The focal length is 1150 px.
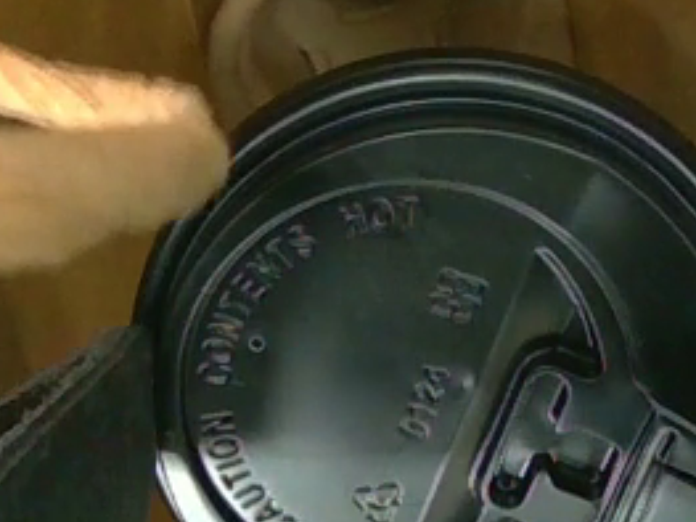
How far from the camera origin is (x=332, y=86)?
140 millimetres

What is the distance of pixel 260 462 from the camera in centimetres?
15.2

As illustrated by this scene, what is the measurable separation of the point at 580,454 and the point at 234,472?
0.04 meters

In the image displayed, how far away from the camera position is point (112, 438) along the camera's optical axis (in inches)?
4.92

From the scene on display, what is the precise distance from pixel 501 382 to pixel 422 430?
12 mm

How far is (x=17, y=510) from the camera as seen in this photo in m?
0.10

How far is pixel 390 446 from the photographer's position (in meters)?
0.15

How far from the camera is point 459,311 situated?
0.470 feet

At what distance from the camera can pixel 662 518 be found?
144mm

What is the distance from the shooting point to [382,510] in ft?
0.50

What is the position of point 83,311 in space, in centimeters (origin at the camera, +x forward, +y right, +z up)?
(18.7, -4.1, -0.8)

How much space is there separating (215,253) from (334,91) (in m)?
0.03

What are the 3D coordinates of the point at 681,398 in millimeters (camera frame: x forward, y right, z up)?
(140, 42, -17)

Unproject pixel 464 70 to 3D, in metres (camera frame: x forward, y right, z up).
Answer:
(0.137, 0.014, 0.023)

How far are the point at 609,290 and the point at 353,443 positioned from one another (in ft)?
0.13

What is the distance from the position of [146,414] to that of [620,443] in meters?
0.06

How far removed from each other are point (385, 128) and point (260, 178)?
1.7 centimetres

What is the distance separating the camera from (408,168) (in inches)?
5.41
